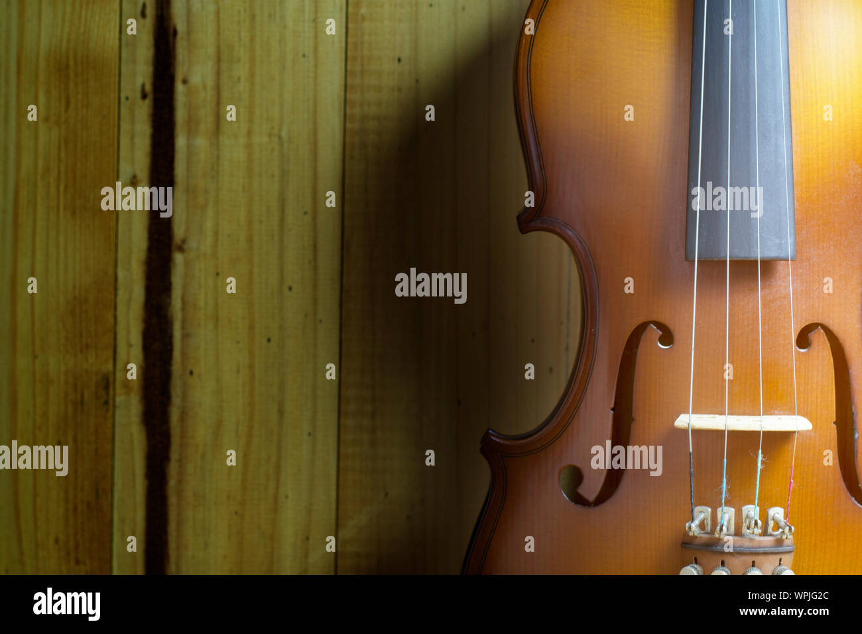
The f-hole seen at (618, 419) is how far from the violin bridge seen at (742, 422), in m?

0.042 meters

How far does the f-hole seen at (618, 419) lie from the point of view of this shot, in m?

0.338 meters

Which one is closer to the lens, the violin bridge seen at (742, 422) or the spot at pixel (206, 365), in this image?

the violin bridge seen at (742, 422)

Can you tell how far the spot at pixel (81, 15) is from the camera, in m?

0.417 meters

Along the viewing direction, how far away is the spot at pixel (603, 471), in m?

0.336 meters

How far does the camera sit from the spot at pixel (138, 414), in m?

0.419 meters

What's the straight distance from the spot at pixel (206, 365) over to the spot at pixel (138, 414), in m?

0.037 meters

